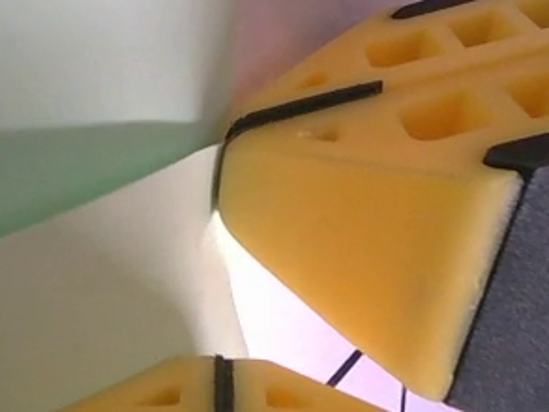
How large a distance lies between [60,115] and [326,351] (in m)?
0.106

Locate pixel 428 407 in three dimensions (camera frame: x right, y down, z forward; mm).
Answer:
(52, 68, 266)

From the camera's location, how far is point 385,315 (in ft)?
0.320

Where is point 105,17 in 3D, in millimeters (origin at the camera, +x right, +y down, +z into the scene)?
(-20, -23, 86)

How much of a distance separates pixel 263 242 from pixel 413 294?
23 millimetres

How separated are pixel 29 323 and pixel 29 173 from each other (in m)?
0.018

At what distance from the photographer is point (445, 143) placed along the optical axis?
3.52 inches

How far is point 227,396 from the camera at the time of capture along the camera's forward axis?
0.082 m

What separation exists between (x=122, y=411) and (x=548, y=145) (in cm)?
5.4

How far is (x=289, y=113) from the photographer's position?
0.337ft

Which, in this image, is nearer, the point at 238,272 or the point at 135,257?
the point at 135,257

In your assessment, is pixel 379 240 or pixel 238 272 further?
pixel 238 272

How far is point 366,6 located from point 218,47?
0.058m

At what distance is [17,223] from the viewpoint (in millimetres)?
81

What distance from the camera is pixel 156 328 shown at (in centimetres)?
10.8

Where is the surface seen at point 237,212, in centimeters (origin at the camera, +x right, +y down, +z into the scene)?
(-0.6, 0.1, 10.8)

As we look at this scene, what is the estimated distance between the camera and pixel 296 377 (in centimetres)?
8.7

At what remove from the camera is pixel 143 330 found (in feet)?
0.345

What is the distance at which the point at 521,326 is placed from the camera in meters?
0.095

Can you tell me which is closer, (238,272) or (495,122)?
(495,122)
